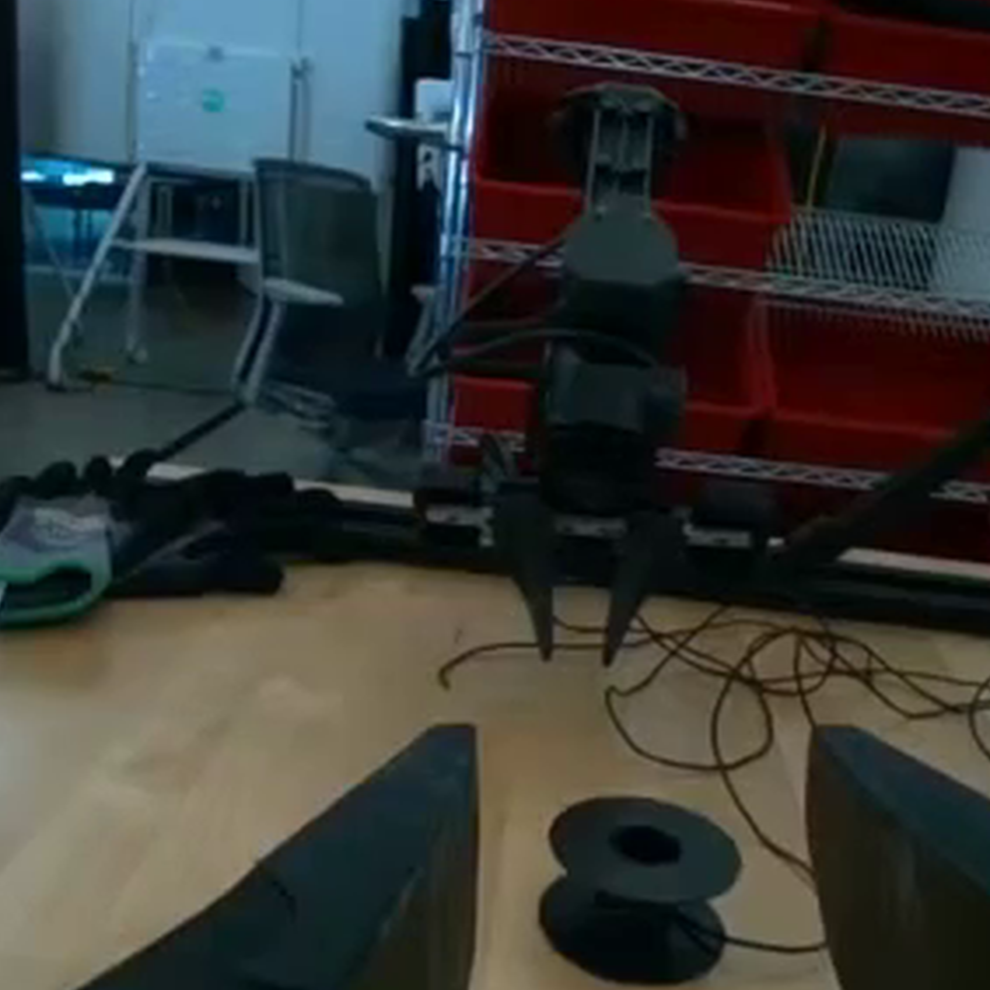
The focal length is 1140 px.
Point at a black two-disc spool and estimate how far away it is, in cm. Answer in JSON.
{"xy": [652, 858], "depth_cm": 40.1}
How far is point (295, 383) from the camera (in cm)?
321.1
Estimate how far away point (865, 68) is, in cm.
177.4
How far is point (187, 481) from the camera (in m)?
0.750
